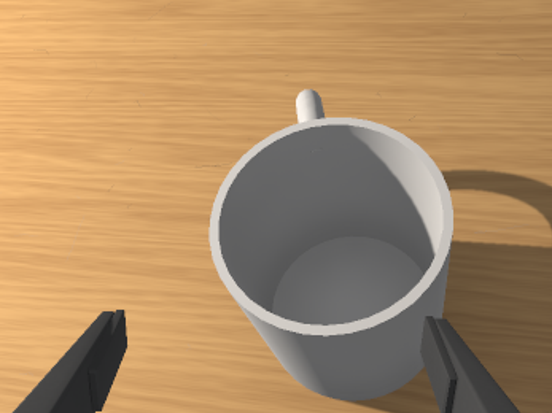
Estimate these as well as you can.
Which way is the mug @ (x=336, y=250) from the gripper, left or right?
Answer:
right
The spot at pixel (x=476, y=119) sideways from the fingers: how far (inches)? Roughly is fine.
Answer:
4 inches to the right
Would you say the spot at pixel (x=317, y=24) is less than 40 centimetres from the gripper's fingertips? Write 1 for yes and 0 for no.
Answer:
1
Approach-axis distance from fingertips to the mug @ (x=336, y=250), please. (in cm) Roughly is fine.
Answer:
about 12 centimetres
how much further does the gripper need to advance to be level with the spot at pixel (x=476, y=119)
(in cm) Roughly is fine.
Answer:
about 16 centimetres
